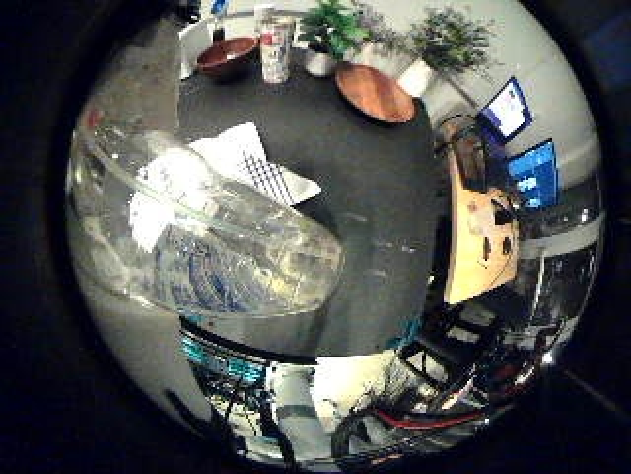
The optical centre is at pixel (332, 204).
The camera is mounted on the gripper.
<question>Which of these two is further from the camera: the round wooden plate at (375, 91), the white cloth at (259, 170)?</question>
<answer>The round wooden plate.</answer>
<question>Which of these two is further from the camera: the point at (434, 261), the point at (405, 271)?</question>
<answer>The point at (434, 261).</answer>
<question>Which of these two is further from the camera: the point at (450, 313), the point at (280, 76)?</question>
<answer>The point at (450, 313).</answer>
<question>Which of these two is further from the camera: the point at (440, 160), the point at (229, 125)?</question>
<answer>The point at (440, 160).</answer>
